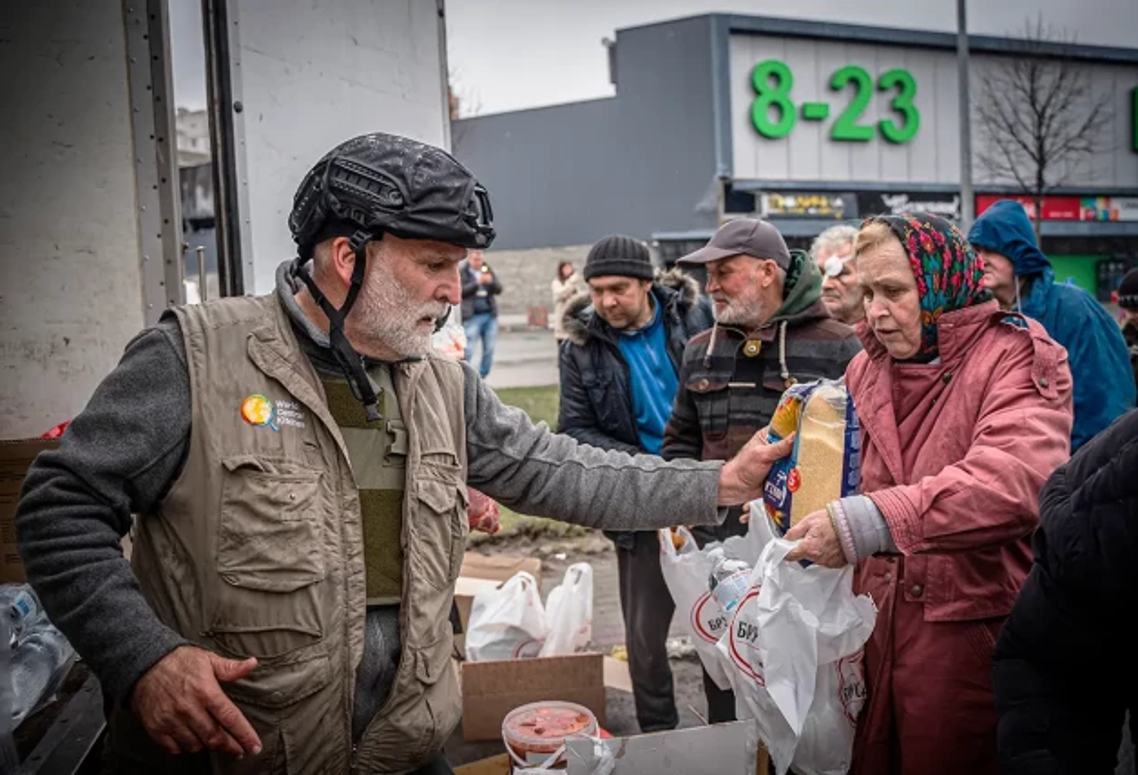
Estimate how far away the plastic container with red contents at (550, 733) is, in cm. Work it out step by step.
Edges: (501, 735), (599, 735)
Physical size ≈ 30.7 cm
Size in pixels = 599 - 501 = 98 px
Focal length ≈ 940 px
Depth = focal length · physical size / size in pixels = 940 · 30.7 / 98 = 294.5 cm
